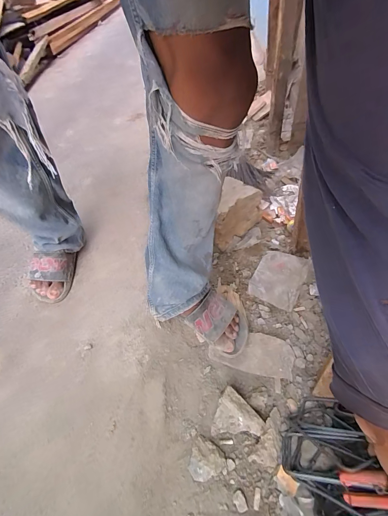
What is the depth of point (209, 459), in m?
0.506
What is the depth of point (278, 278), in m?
0.786
